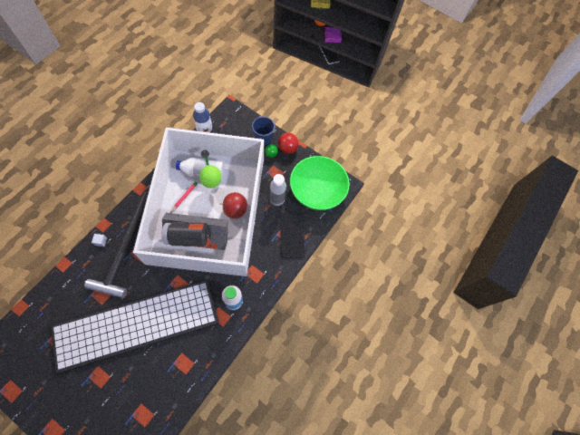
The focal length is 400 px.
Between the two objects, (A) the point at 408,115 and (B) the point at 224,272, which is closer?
(B) the point at 224,272

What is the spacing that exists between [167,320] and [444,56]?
2.168 m

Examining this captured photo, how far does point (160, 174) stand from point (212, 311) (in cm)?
43.5

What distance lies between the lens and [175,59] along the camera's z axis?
224.4 cm

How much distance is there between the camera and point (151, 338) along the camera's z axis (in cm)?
109.4

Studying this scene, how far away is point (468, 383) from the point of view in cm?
169.7

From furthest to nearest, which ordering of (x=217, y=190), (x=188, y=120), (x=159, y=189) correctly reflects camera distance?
(x=188, y=120)
(x=217, y=190)
(x=159, y=189)

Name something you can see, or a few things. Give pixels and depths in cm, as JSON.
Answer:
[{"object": "bowl", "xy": [319, 182], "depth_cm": 132.1}, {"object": "keyboard", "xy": [132, 325], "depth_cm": 110.3}, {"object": "bottle", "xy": [232, 297], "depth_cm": 104.7}]

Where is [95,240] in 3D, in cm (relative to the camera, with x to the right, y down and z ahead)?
(-56.7, 6.7, 117.5)

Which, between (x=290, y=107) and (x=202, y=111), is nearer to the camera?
(x=202, y=111)

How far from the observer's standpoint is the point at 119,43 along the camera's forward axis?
2.261 metres

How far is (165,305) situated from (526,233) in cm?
142.2

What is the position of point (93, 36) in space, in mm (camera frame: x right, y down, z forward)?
(-1104, -1017, 2267)

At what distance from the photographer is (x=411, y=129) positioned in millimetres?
2170

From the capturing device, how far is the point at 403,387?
5.496 feet

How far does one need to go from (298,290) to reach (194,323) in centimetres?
74.7

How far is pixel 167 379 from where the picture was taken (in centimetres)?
107.4

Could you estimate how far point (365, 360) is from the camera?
1.706 m
